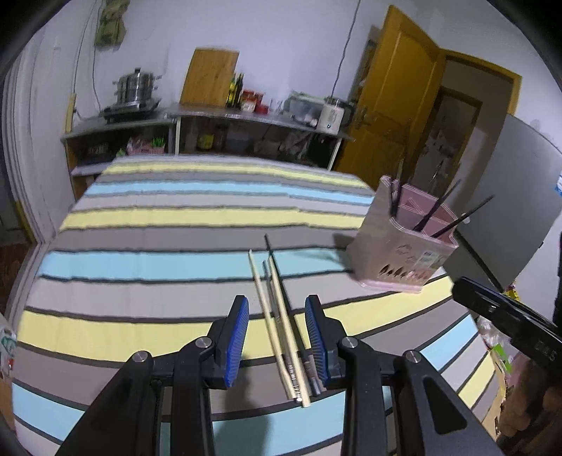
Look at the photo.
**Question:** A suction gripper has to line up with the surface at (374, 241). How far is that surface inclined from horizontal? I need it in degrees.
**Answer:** 88

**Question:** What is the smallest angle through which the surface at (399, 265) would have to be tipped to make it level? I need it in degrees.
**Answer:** 89

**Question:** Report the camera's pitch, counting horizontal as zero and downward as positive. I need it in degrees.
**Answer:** 36

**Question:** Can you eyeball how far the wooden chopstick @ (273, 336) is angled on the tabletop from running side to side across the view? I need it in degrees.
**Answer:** 74

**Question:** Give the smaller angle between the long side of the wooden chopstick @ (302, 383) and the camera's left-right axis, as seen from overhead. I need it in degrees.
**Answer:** 78

